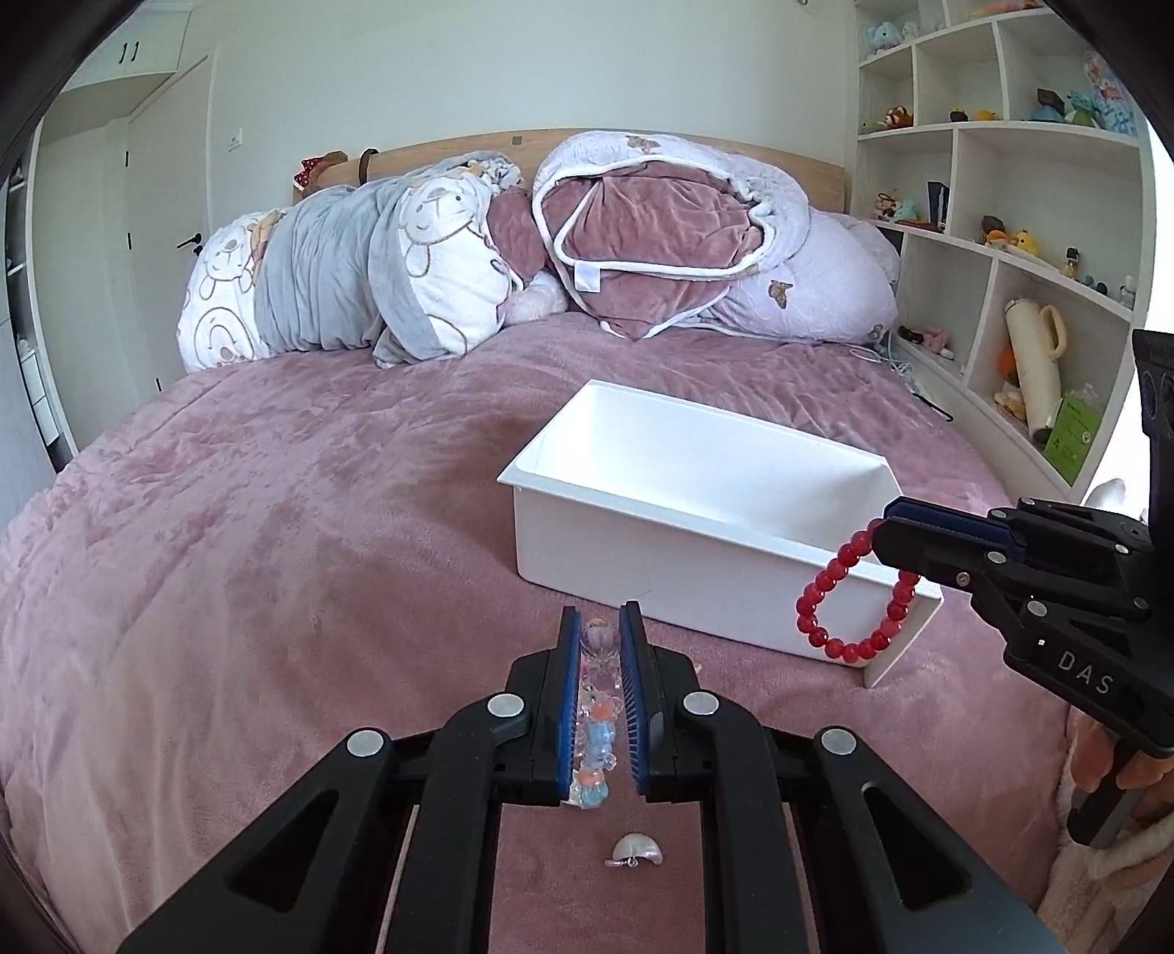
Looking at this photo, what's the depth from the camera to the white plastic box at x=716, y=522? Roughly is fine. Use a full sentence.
In camera coordinates, the white plastic box at x=716, y=522 has a depth of 10 inches.
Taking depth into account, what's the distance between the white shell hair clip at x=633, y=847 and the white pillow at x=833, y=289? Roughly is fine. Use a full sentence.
The distance from the white shell hair clip at x=633, y=847 to the white pillow at x=833, y=289 is 41 inches.
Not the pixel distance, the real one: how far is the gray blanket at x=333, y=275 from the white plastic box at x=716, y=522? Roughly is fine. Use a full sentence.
Between the gray blanket at x=333, y=275 and the white plastic box at x=716, y=522, the distance is 35 inches.
